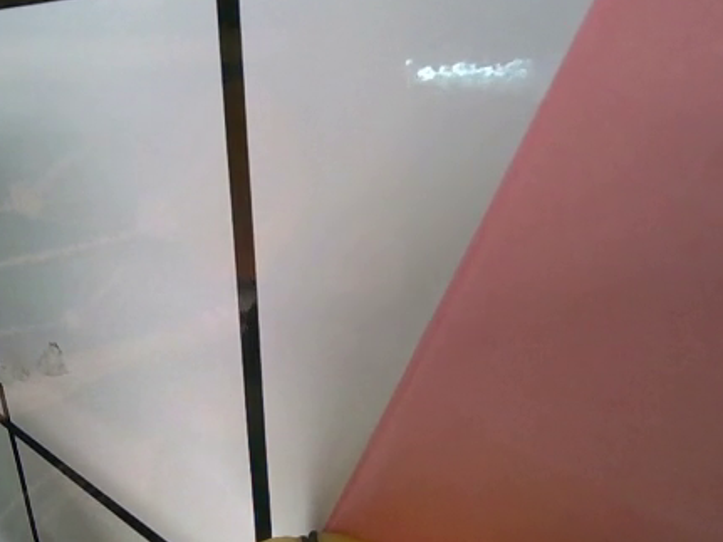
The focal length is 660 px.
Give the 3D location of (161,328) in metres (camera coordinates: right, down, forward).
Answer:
(-0.032, 0.009, 0.104)

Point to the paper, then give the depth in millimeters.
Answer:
(634,338), 57 millimeters

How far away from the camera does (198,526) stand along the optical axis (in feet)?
0.372

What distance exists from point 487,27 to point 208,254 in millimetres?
49

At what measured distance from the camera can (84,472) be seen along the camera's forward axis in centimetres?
14.0

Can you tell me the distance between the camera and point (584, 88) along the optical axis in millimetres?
55

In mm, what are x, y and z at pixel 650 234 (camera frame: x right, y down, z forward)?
(22, -3, 55)

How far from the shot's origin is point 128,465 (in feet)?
0.410

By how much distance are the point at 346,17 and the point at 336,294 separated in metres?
0.029

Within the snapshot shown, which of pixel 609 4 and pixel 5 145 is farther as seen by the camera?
pixel 5 145

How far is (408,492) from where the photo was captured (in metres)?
0.078

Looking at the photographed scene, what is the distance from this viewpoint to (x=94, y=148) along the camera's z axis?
0.103 m

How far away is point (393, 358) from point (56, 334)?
0.287 ft

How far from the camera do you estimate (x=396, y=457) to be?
0.255 ft

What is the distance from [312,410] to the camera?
0.085m

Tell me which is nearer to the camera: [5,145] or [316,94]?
[316,94]

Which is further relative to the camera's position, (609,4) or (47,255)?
(47,255)
